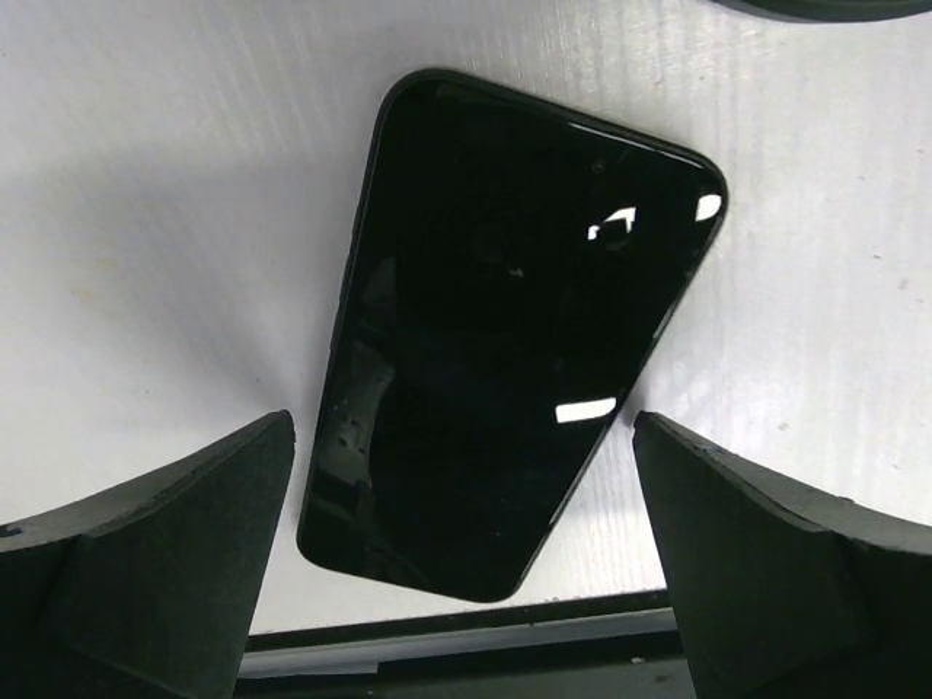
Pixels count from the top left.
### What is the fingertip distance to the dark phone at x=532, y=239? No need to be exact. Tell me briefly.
Measured at the fingertips, my distance to the dark phone at x=532, y=239 is 0.05 m.

